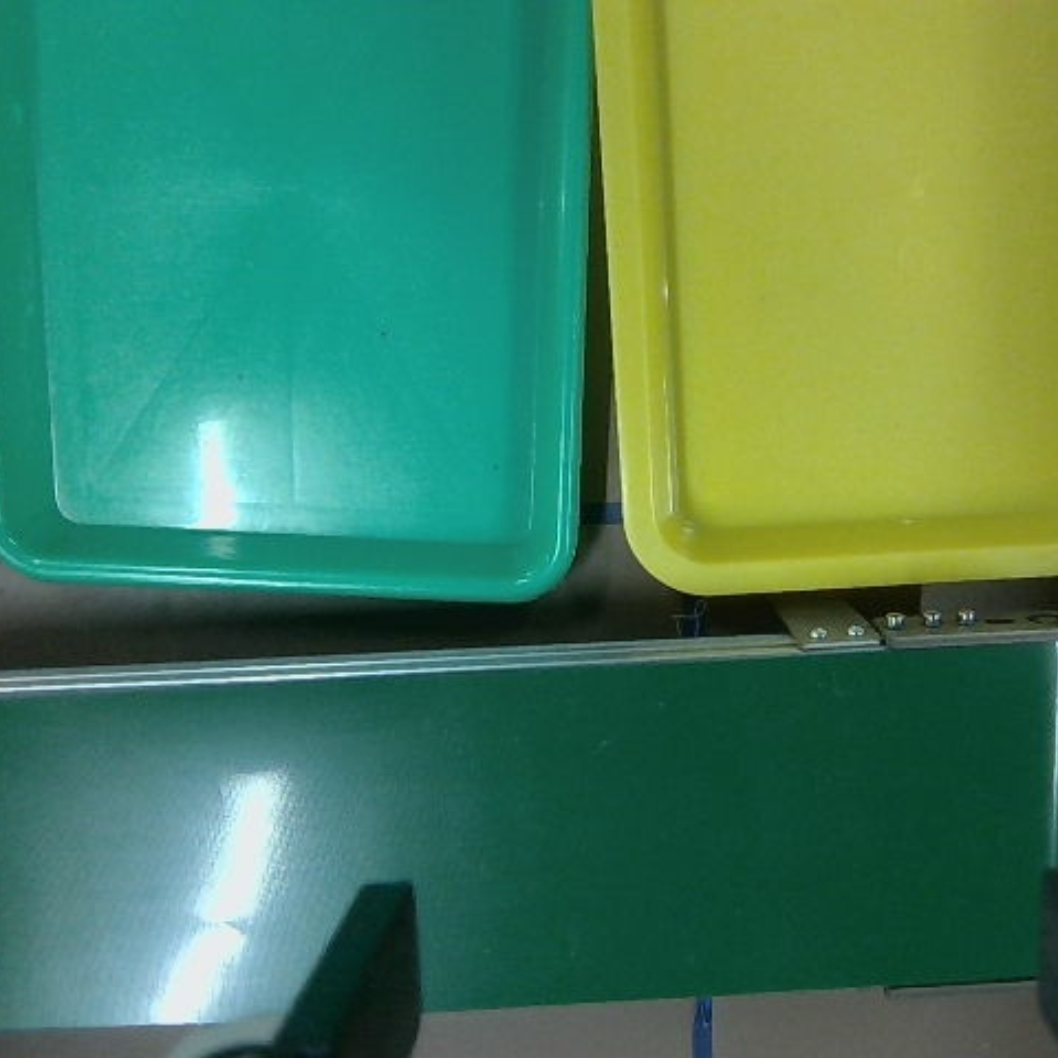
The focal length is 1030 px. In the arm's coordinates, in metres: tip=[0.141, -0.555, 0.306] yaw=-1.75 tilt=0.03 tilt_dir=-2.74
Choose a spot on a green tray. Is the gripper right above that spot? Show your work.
Green tray: pixel (276, 232)
Spot straight below the gripper: (664, 576)
Offset right in the image ≈ -0.159 m
Offset up in the image ≈ 0.148 m
Image right, in the arm's axes = (cos(yaw), sin(yaw)) = (cos(-1.75), sin(-1.75)) = (-0.178, -0.984)
Image up, in the arm's axes = (-sin(yaw), cos(yaw)) = (0.984, -0.178)
Move = offset right * image right + offset up * image up = -0.159 * (-0.178, -0.984) + 0.148 * (0.984, -0.178) = (0.174, 0.130) m
Goal = tip + move = (0.141, -0.555) + (0.174, 0.130) = (0.315, -0.425) m
Length of the move = sqrt(0.174^2 + 0.130^2) = 0.217 m
Lined up (within 0.02 m)? 0.217 >= 0.02, so no
